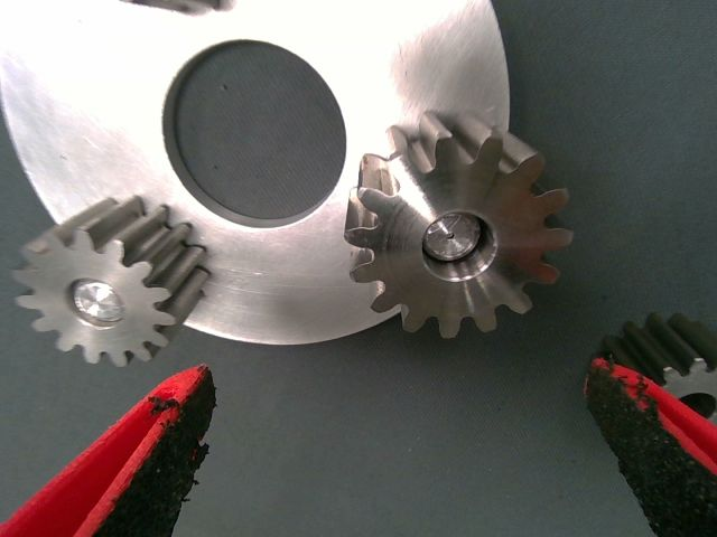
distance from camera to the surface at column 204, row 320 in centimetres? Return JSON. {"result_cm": 14.3}
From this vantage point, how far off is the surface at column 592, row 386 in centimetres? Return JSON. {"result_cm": 9.6}
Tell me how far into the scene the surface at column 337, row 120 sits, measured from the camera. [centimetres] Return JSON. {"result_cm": 11.9}
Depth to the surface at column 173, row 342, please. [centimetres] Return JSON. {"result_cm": 15.8}
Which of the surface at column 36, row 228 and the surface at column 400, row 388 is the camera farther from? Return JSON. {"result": "surface at column 400, row 388"}
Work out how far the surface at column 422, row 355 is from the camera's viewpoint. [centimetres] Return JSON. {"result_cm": 15.8}
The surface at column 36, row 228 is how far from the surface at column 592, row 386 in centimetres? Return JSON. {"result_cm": 16.5}
